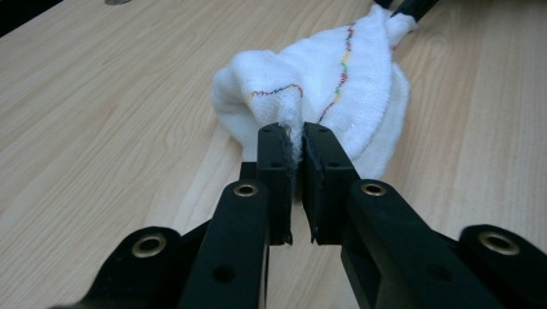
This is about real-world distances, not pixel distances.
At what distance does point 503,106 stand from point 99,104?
33.4cm

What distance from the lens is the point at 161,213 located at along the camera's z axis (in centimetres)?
18.5

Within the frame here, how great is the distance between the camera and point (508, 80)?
0.221 meters

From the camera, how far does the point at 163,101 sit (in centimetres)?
24.9

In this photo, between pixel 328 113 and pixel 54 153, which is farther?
pixel 54 153

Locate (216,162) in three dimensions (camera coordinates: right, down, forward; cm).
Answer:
(-4.2, 0.6, 20.4)

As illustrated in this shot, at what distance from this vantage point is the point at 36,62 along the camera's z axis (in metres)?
0.309

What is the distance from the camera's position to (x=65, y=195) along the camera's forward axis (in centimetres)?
20.1

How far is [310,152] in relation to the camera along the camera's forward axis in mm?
98

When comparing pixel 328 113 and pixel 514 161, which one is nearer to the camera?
pixel 328 113

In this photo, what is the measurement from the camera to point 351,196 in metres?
0.077

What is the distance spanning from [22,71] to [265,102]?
0.323 meters

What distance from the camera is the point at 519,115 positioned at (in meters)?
0.200

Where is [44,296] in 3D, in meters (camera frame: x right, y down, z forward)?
(-0.133, 0.083, 0.161)

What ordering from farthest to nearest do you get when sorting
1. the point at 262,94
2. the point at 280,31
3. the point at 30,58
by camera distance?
the point at 30,58
the point at 280,31
the point at 262,94

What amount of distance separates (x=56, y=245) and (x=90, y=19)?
0.302 meters

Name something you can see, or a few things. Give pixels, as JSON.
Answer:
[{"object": "cloth", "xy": [323, 90]}]

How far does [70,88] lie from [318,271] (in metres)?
0.287
